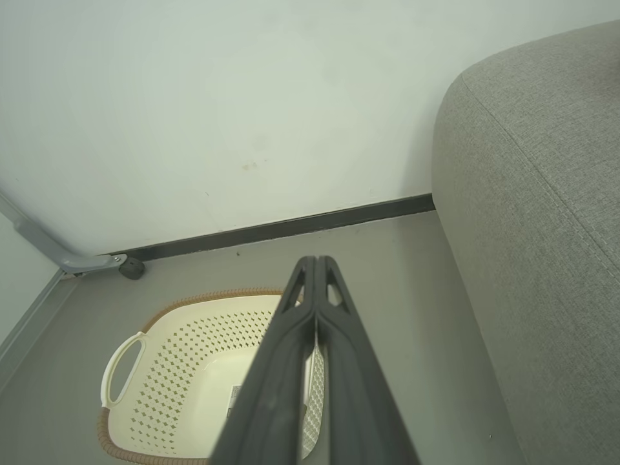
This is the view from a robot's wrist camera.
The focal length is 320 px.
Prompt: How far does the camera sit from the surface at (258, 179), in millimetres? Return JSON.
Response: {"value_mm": 711}

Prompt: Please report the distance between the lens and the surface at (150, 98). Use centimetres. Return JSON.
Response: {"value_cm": 61.7}

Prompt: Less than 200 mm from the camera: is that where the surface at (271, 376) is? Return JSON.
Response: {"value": true}

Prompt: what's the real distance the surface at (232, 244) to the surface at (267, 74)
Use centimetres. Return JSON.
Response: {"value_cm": 42.3}

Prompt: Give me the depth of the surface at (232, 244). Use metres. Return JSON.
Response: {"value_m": 0.839}

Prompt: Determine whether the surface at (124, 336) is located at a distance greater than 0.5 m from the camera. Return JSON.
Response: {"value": true}

